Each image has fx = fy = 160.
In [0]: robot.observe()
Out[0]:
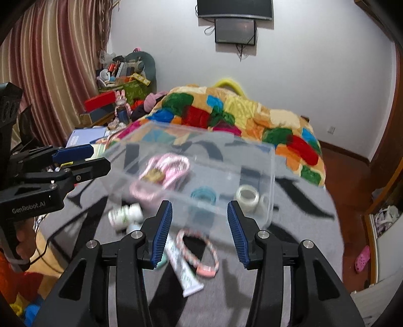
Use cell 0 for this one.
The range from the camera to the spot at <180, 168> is 10.7 inches.
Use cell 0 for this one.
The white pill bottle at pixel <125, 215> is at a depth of 7.6 inches.
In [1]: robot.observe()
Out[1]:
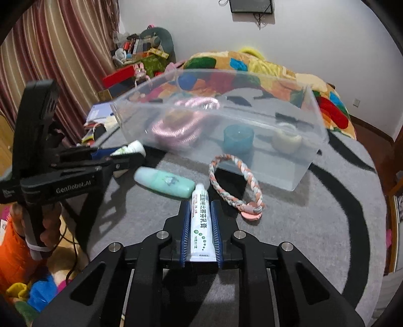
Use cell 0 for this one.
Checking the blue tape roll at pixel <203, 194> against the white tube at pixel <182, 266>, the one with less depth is the white tube.
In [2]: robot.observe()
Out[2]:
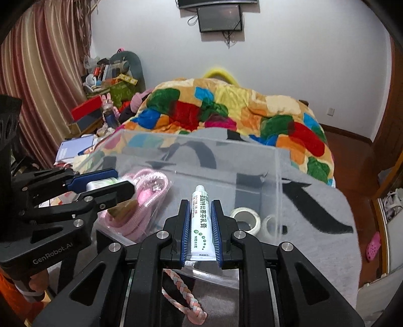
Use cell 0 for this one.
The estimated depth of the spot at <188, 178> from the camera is 11.4 inches.
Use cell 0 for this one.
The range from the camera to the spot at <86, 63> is 45.4 inches.
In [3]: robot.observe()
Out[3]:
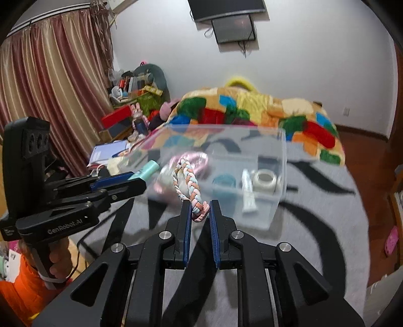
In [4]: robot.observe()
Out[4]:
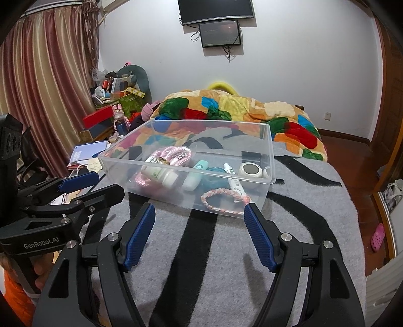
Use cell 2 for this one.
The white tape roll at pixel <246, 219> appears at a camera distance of 6.6 inches.
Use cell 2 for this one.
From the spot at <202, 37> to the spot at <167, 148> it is 60.1 inches.
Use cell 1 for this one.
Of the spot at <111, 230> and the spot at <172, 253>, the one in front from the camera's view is the spot at <172, 253>.
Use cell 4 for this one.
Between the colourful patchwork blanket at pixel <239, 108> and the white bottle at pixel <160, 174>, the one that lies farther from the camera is the colourful patchwork blanket.
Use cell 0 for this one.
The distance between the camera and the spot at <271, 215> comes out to 5.6 inches.
